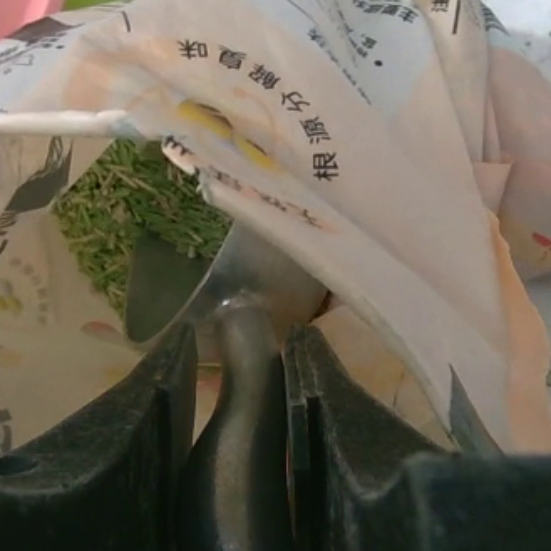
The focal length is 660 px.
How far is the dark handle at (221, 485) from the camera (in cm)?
10.6
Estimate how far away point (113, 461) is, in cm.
7.3
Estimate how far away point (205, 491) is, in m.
0.102
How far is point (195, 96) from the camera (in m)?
0.140
